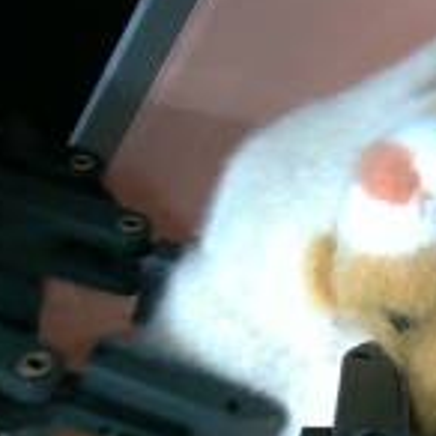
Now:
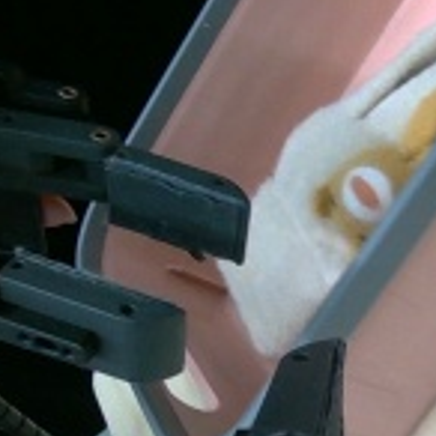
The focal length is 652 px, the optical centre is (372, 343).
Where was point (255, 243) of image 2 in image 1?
[295, 369]
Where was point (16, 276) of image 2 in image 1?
moved
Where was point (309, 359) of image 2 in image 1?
on the gripper
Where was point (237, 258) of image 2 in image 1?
moved
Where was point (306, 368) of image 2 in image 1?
on the gripper
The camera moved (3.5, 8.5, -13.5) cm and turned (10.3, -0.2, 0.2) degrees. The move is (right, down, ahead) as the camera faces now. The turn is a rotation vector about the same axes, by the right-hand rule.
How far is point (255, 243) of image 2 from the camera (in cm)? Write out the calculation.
In image 1: (295, 369)
Lens distortion: small
Corrected for the turn = (295, 369) rotated by (-10.3, 0.2, -0.2) degrees = (296, 489)
Shift in y = 489 − 243 = 246 px
Pixels from centre = 489 − 343 = 146 px
Depth = (focal length × move down − pixels from centre × move ahead) ÷ shift = (652 × 8.5 − 146 × (-13.5)) ÷ 246 = (5542 − (-1971)) ÷ 246 = 7513 ÷ 246 = 30.5 cm
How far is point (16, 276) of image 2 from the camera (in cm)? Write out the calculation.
In image 1: it moved, so can't triangulate
Depth ≈ 14.0 cm
